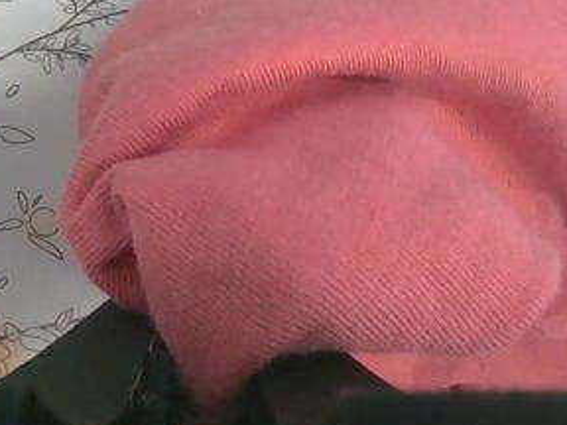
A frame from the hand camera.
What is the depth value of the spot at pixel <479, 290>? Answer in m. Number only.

0.101

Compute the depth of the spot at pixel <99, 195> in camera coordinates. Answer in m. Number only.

0.105

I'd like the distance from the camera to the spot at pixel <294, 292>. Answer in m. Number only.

0.092

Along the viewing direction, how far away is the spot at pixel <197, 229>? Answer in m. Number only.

0.095

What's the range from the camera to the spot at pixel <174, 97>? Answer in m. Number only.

0.106

